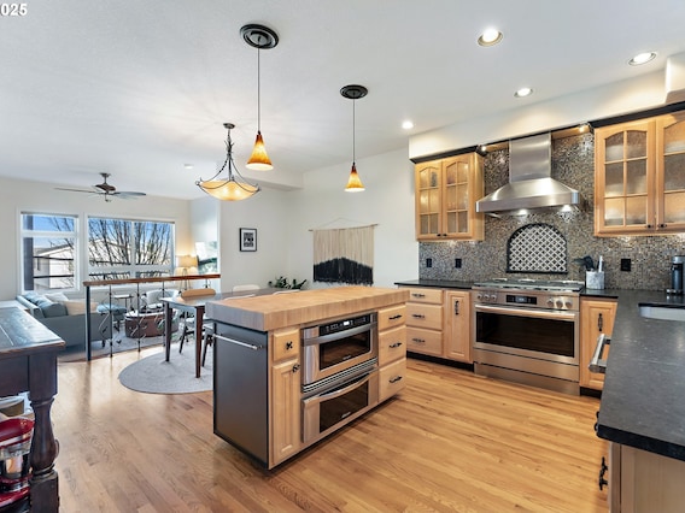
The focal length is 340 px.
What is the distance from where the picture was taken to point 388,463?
2072 mm

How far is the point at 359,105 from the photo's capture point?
340 cm

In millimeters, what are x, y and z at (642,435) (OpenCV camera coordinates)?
(572, 341, 615)

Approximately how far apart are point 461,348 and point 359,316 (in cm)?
174

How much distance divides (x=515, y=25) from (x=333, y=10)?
1.19m

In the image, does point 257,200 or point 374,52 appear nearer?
point 374,52

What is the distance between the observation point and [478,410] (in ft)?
8.97

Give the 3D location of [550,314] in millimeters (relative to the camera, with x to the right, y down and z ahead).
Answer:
(1921, 539, 3013)

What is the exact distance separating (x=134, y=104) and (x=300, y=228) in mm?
3513

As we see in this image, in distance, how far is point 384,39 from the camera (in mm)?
2322

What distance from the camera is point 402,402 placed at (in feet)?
9.59

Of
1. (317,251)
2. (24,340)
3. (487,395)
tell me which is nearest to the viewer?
(24,340)

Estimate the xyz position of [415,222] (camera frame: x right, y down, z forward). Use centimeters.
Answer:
(98, -46, 443)

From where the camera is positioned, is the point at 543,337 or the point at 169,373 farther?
the point at 169,373

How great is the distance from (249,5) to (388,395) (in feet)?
9.64

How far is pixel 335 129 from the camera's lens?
13.4 ft

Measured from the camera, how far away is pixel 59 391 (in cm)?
334

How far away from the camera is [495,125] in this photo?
3.56 meters

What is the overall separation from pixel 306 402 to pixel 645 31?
11.0 ft

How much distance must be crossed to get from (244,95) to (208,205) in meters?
5.41

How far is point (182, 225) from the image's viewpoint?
8714mm

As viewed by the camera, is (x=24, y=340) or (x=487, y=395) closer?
(x=24, y=340)

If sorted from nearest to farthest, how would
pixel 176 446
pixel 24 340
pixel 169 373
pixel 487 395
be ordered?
1. pixel 24 340
2. pixel 176 446
3. pixel 487 395
4. pixel 169 373
